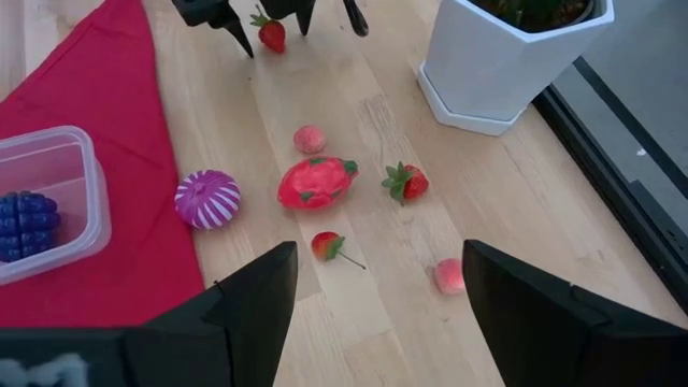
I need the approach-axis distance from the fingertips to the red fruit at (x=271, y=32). ~34.4cm
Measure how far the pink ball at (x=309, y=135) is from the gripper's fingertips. ~25.7cm
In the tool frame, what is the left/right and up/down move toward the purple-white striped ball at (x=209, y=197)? left by 12.8cm, down by 5.0cm
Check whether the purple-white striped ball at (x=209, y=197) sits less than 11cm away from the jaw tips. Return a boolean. false
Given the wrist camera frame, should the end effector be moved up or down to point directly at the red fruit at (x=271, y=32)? up
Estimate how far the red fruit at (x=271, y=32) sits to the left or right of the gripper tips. left by 9.7cm
